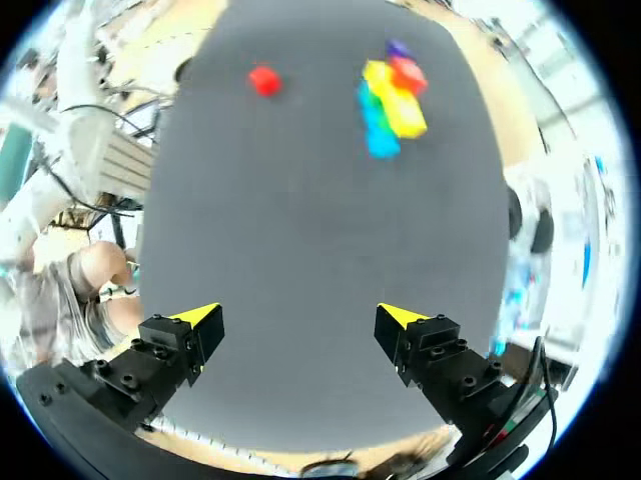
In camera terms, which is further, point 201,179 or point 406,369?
point 201,179

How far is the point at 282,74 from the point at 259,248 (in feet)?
0.923

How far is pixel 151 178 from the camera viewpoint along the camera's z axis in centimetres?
25.6

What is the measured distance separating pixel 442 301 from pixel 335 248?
19.7 centimetres

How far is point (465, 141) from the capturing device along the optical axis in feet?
0.937

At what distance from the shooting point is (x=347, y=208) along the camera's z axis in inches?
10.64

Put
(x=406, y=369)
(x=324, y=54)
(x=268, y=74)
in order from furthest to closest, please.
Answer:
(x=324, y=54) → (x=268, y=74) → (x=406, y=369)

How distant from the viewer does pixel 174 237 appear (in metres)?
0.256

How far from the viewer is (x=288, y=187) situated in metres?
0.268

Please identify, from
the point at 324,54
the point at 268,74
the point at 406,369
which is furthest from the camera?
the point at 324,54

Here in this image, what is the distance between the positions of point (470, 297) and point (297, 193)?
13.17 inches

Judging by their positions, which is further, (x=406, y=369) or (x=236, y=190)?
(x=236, y=190)

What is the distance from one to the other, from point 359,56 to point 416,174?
25.2 cm

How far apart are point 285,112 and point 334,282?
24.8cm

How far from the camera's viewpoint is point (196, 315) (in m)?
0.085

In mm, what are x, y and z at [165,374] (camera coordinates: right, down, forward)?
(-47, 46, 46)

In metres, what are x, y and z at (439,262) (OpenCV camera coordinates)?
(0.197, 0.044, 0.274)

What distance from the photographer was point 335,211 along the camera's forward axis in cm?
26.9

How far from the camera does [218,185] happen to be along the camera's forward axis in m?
0.263

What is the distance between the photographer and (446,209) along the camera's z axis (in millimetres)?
278

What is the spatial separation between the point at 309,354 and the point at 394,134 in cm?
31.6

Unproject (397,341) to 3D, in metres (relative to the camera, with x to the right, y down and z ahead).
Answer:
(0.040, 0.048, 0.080)
